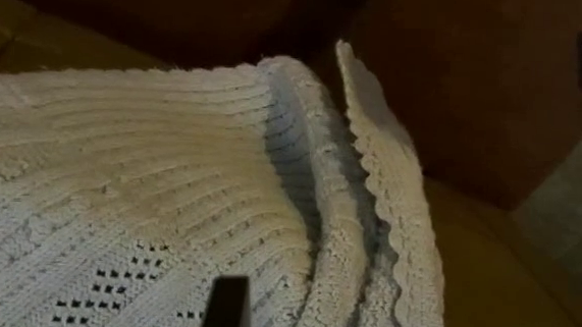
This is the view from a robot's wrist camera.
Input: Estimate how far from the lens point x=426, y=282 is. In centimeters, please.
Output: 55.4 cm from the camera.
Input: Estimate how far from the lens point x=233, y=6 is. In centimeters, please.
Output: 119.5 cm from the camera.
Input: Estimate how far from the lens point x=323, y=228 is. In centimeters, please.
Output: 57.3 cm from the camera.
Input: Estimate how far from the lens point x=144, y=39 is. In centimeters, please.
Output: 120.1 cm from the camera.
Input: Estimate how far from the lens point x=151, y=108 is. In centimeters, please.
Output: 62.2 cm from the camera.
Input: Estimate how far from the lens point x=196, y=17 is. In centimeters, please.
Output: 119.7 cm from the camera.
